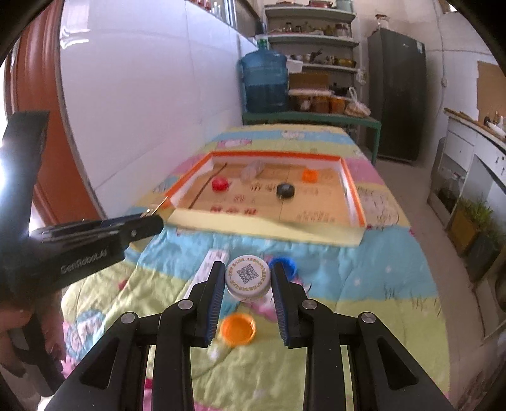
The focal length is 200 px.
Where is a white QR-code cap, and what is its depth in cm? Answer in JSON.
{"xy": [247, 280], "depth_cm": 11.5}
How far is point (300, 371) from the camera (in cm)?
12.1
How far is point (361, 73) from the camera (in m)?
1.32
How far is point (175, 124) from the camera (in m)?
0.46
